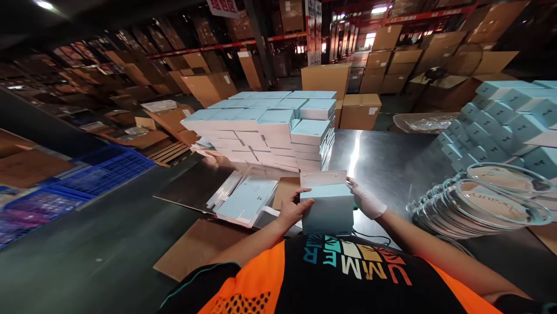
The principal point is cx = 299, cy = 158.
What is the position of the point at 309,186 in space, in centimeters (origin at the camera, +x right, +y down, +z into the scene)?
(3.0, 10.7, 39.8)

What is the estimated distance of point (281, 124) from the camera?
1.800ft

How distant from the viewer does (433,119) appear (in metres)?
1.65

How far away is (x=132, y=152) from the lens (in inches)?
79.98

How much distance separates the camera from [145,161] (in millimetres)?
2257

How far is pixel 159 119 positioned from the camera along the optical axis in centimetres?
207.8

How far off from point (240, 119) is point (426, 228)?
99.8 cm

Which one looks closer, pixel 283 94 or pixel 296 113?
pixel 296 113

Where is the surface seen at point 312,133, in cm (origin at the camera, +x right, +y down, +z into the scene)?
(5.6, -13.7, 57.8)

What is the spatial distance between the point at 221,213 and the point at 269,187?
290 millimetres

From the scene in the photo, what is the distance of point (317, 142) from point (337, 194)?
1.026 ft

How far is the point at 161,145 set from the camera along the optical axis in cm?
275.0

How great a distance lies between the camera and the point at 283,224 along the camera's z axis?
0.34 m

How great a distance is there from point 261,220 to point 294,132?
2.055 feet

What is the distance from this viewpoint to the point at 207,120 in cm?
65.0

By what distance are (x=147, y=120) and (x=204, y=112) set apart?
8.875 ft

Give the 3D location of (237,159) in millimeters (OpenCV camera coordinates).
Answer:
(-453, 16, 1020)

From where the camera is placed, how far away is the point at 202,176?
1.31 m

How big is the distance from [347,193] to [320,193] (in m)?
0.07
